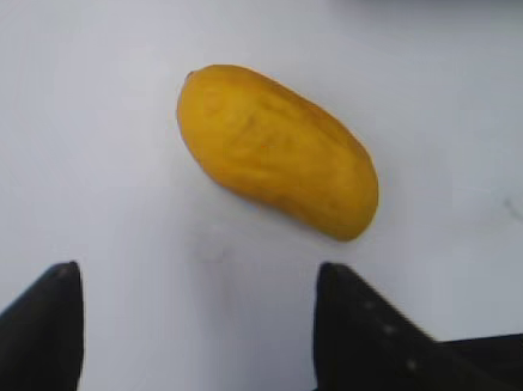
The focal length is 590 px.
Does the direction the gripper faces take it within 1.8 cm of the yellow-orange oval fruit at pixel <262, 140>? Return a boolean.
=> False
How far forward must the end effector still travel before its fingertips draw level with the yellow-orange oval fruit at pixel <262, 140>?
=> 17.4 cm
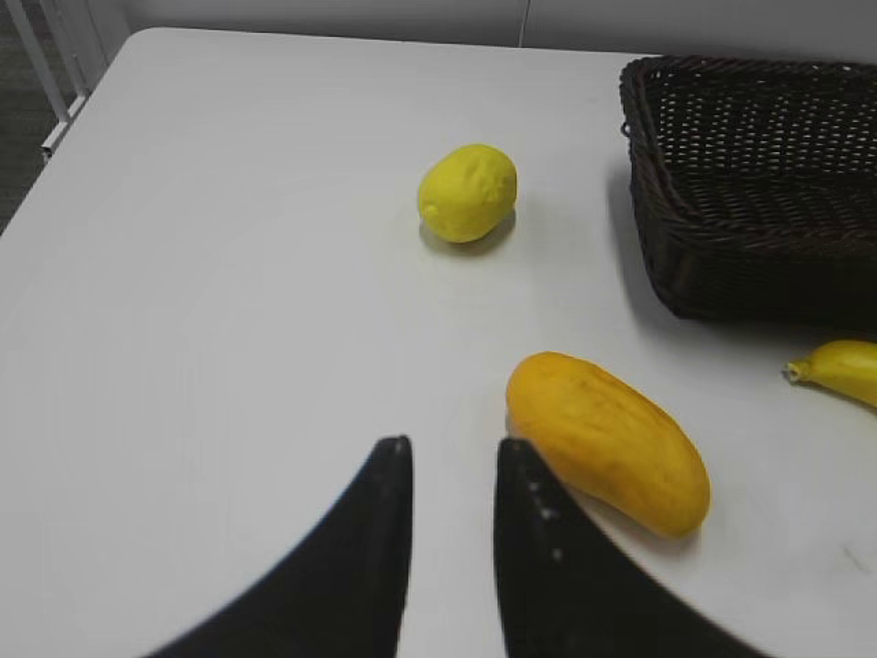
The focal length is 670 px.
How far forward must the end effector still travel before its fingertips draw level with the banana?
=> 26.7 cm
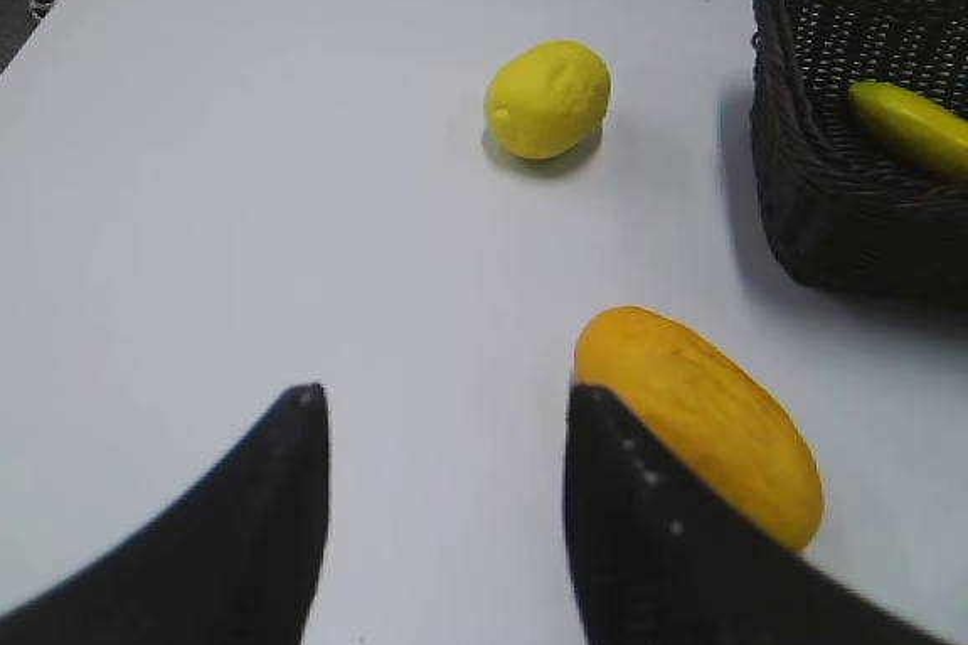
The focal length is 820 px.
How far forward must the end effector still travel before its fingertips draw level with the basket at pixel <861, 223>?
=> 25.3 cm
